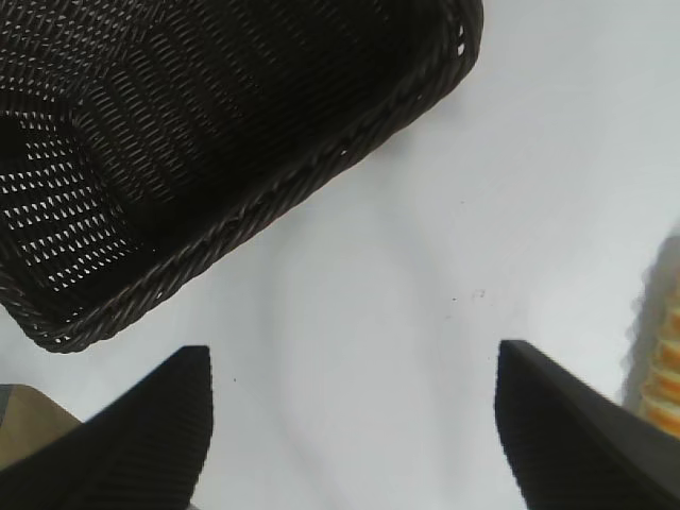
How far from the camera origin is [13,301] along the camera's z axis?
298mm

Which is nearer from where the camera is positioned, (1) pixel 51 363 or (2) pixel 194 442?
(2) pixel 194 442

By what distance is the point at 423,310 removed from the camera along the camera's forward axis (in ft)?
1.09

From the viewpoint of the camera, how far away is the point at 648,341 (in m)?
0.30

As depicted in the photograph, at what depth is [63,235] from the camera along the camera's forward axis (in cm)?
33.3

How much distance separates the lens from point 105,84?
1.203 ft

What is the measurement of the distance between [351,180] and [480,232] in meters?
0.09

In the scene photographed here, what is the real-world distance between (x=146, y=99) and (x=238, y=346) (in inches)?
6.90

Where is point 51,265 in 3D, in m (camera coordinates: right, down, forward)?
(-0.169, 0.013, 0.318)

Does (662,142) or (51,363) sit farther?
(51,363)

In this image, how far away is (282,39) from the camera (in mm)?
340

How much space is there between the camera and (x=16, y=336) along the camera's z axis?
40.6cm

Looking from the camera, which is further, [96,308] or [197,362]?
[96,308]

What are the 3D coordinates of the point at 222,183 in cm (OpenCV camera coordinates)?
(-7.9, -3.9, 35.5)

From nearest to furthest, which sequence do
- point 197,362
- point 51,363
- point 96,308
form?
point 197,362, point 96,308, point 51,363

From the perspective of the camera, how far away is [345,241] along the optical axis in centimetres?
34.2

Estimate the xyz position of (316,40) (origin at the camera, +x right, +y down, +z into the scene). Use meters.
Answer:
(-0.017, -0.124, 0.335)

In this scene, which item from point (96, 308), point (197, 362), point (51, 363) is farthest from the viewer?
point (51, 363)

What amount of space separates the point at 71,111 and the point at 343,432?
28.0 cm

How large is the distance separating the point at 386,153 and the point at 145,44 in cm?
17.2

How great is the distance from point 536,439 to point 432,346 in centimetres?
23.3

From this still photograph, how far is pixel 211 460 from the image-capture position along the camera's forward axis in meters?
0.37

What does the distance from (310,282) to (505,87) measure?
165 mm
